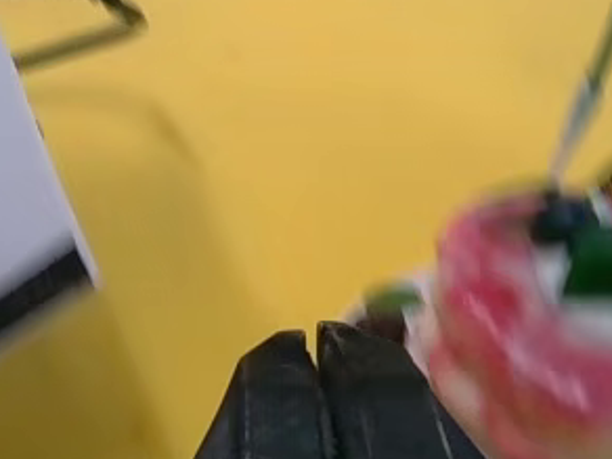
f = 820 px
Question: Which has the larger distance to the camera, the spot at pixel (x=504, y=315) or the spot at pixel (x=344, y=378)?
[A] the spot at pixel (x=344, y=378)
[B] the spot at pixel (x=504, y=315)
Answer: [B] the spot at pixel (x=504, y=315)

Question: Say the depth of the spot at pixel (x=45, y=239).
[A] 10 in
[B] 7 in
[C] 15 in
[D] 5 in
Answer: [B] 7 in

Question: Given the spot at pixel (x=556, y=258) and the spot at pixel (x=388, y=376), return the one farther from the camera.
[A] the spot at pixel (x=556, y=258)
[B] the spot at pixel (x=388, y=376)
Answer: [A] the spot at pixel (x=556, y=258)

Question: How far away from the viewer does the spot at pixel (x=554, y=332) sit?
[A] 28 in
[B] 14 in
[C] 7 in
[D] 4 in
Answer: [C] 7 in

